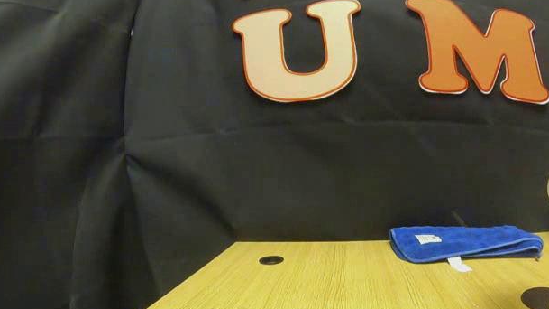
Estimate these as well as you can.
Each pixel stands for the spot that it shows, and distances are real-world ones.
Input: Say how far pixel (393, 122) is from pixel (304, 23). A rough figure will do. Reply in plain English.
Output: Going straight from pixel (393, 122) to pixel (304, 23) covers 37 centimeters.
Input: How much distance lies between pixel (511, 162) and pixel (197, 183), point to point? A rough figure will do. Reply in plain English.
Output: Measured point to point, pixel (511, 162) and pixel (197, 183) are 81 centimeters apart.
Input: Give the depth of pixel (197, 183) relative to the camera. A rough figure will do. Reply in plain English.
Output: Along the camera's viewing axis, pixel (197, 183) is 74 centimeters out.
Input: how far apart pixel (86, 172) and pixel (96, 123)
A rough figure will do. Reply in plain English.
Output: The distance from pixel (86, 172) to pixel (96, 123) is 14 centimeters.
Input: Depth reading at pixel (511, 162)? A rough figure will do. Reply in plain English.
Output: Pixel (511, 162) lies at roughly 53 centimeters from the camera.
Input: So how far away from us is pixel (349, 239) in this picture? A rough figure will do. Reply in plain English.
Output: In camera coordinates, pixel (349, 239) has a depth of 69 centimeters.
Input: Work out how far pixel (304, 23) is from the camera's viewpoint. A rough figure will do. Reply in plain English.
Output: Pixel (304, 23) has a depth from the camera of 69 centimeters.
